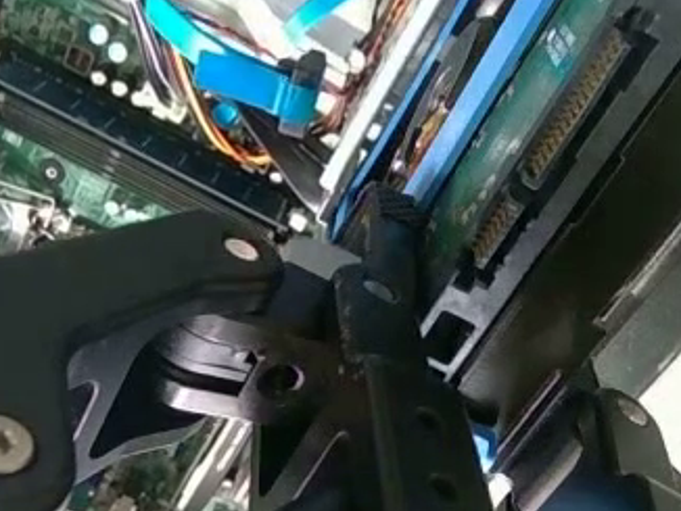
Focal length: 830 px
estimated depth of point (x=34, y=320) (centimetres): 8.2
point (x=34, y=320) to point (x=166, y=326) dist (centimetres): 1.7
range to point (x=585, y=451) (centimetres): 11.3
